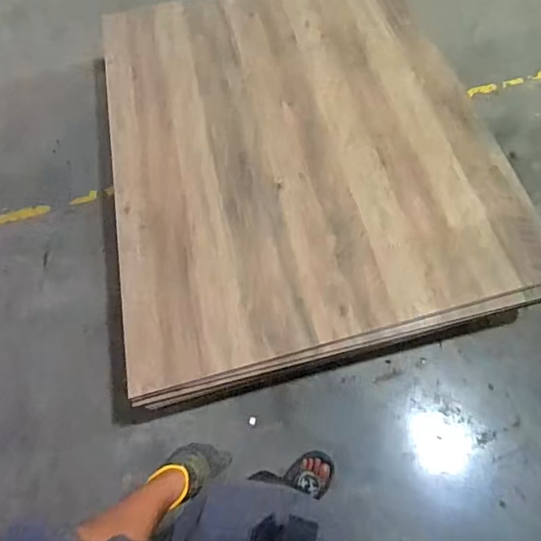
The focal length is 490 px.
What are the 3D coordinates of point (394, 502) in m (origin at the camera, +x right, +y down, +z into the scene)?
(0.376, 0.677, 1.563)

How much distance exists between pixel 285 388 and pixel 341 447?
9.73 inches

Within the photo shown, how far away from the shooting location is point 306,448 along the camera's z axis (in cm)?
163.5

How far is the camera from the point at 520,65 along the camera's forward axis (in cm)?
197.7

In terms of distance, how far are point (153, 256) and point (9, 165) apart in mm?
1069

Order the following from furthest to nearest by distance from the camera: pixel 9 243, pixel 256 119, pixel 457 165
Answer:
pixel 9 243
pixel 256 119
pixel 457 165

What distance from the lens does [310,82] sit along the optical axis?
1.604 meters

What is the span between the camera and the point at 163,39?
171.7cm

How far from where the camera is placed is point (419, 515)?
5.041 feet

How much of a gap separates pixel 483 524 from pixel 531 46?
1.839 metres

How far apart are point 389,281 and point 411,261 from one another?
3.38 inches

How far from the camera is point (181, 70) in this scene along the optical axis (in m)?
1.663

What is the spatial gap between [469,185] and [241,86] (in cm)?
81.7

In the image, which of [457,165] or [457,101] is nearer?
[457,165]

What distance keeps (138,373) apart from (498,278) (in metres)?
0.992

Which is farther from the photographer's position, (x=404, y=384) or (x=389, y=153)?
(x=404, y=384)

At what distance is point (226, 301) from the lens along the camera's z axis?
4.523 feet

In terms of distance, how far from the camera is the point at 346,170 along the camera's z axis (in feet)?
4.814

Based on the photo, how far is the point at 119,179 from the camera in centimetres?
151.4

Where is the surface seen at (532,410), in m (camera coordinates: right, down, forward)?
(0.822, 0.428, 1.559)

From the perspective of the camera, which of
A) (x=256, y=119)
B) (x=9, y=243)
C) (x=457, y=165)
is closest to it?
(x=457, y=165)

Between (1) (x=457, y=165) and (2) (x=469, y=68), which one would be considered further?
(2) (x=469, y=68)

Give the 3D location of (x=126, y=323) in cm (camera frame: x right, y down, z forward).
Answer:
(-39.0, 13.3, 140.8)
